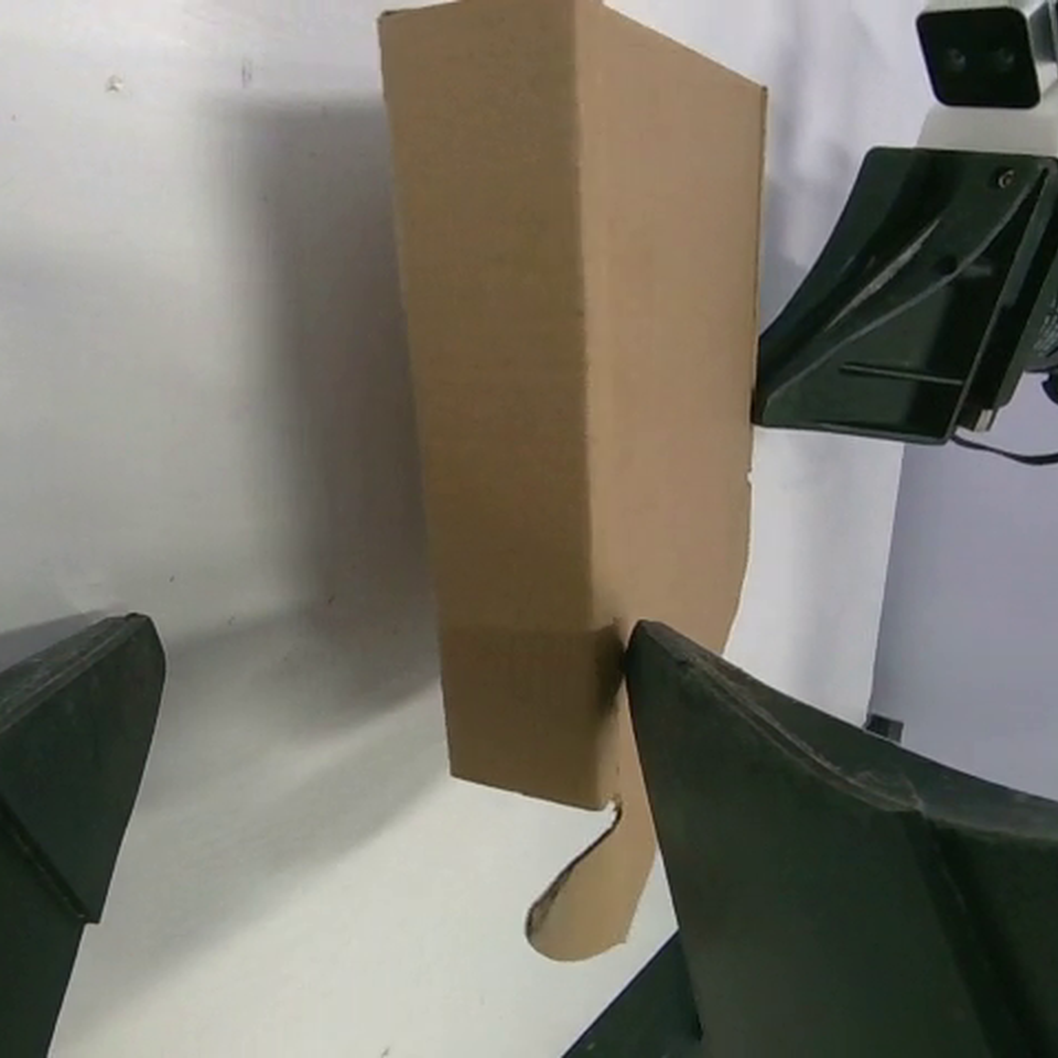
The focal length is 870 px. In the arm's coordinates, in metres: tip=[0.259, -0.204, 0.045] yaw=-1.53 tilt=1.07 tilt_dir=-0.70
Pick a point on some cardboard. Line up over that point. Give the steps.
Cardboard: pixel (576, 155)
Spot straight below the gripper: (236, 592)
Error right in the image ≈ 0.001 m
Error up in the image ≈ 0.073 m
Image right, in the arm's axes = (cos(yaw), sin(yaw)) = (cos(-1.53), sin(-1.53)) = (0.041, -0.999)
Image up, in the arm's axes = (-sin(yaw), cos(yaw)) = (0.999, 0.041)
Move = error right × image right + error up × image up = 0.001 × (0.041, -0.999) + 0.073 × (0.999, 0.041) = (0.073, 0.002) m
Goal = tip + move = (0.259, -0.204) + (0.073, 0.002) = (0.332, -0.202) m
Distance to move = √(0.073² + 0.002²) = 0.073 m
Lined up to begin with (within 0.02 m)? 0.073 ≥ 0.02, so no
